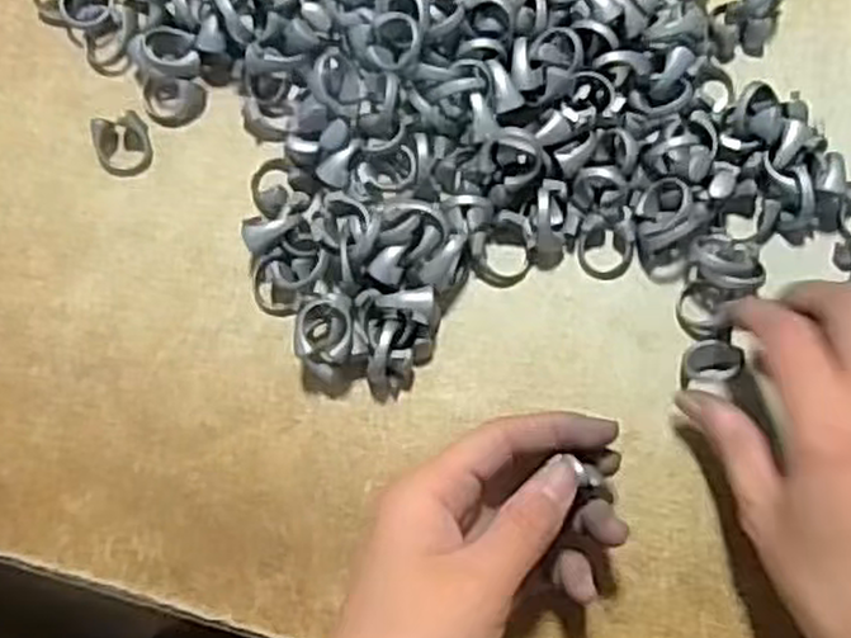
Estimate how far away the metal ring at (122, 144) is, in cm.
38.2
